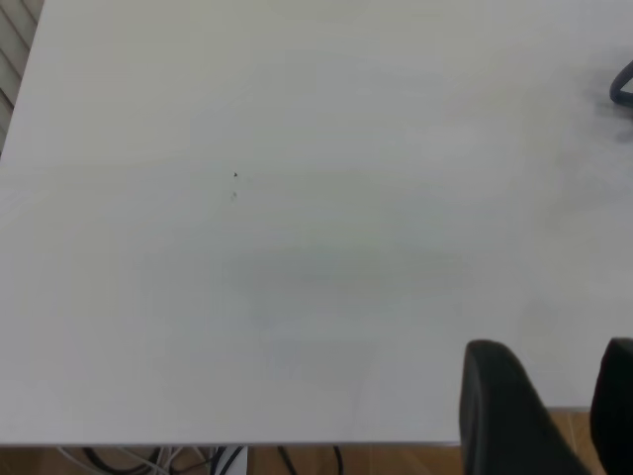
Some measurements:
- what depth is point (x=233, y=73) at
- 60.0 cm
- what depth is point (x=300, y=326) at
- 48.1 cm
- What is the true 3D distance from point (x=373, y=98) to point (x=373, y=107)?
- 1.1 cm
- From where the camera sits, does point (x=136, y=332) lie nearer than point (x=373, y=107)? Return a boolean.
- true
